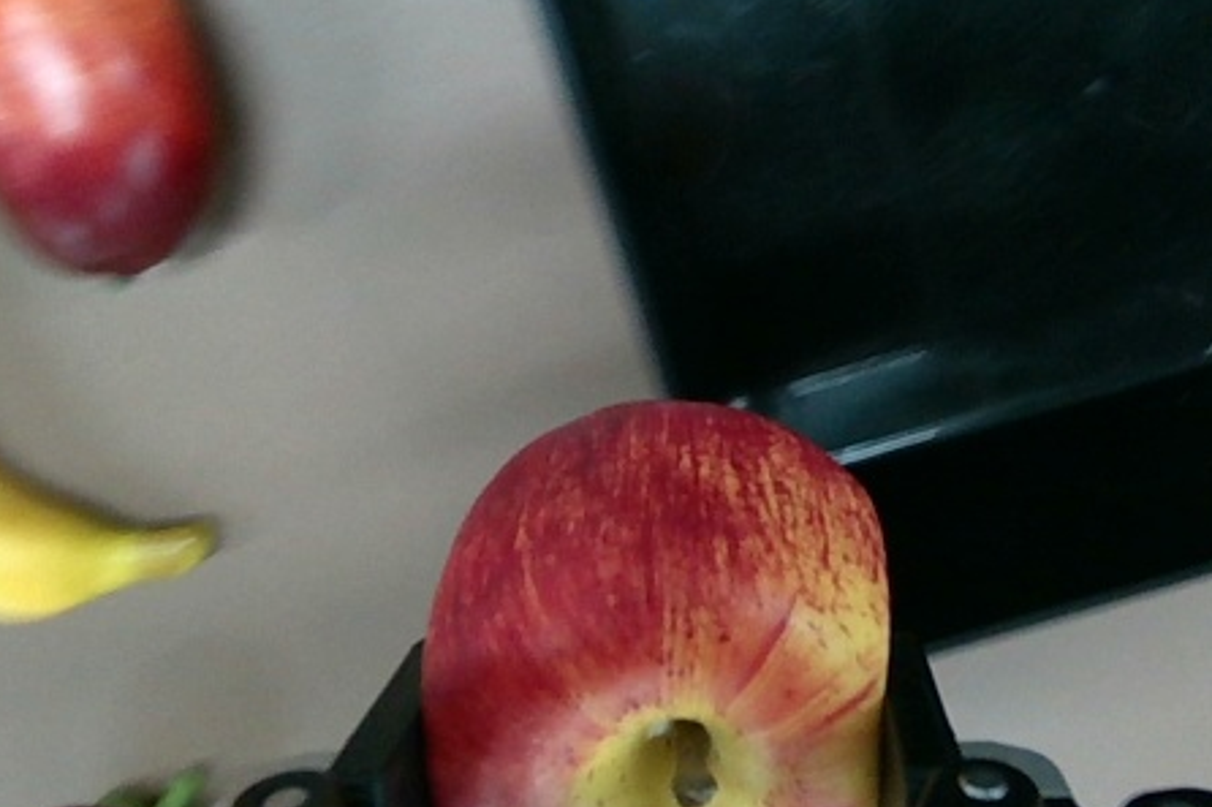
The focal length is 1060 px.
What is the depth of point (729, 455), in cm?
14.5
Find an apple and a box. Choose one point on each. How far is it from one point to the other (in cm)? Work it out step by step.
Apple: at (656, 650), depth ≈ 12.7 cm
Box: at (1072, 33), depth ≈ 34.5 cm
Gap across the image ≈ 17.5 cm
Depth gap = 34.5 − 12.7 = 21.8 cm
Straight-line distance = √(gap across the image² + depth gap²) = √(17.5² + 21.8²) = 28.0 cm
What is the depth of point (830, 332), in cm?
37.1
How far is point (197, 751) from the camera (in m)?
0.404
